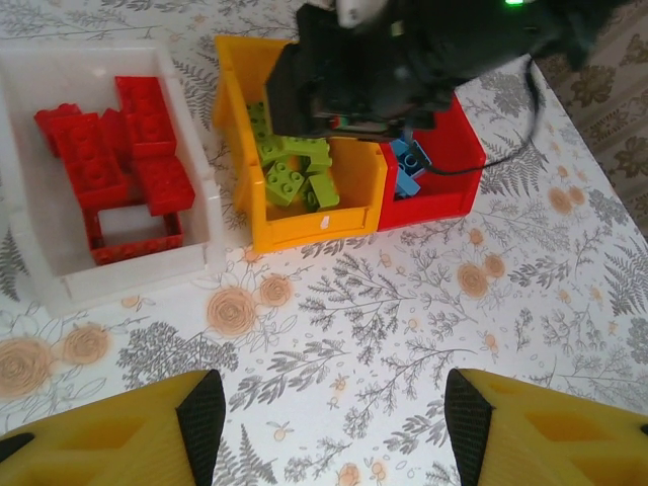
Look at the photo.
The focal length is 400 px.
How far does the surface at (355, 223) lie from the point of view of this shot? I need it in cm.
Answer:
Approx. 35.9 cm
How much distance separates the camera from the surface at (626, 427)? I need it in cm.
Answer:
Approx. 6.2 cm
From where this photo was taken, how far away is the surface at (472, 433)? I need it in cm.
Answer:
Approx. 7.8 cm
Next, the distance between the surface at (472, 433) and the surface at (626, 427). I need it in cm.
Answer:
Approx. 2.6 cm
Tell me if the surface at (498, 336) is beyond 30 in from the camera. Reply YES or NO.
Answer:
NO
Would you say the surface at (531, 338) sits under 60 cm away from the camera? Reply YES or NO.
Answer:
YES
